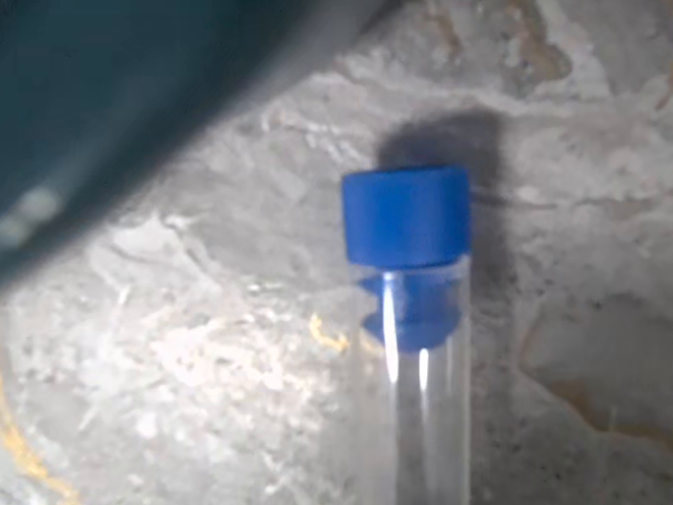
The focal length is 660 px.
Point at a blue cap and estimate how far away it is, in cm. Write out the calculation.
Position in the image: (409, 206)
Opposite edges: (343, 223), (470, 214)
Span in pixels = √((470 - 343)² + (223 - 214)²) = 127 px
Physical span ≈ 1.5 cm
Distance = focal length · physical span / span in pixels = 660 · 1.5 / 127 = 7.8 cm
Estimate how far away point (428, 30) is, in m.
0.08
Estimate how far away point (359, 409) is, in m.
0.09
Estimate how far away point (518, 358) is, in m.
0.09
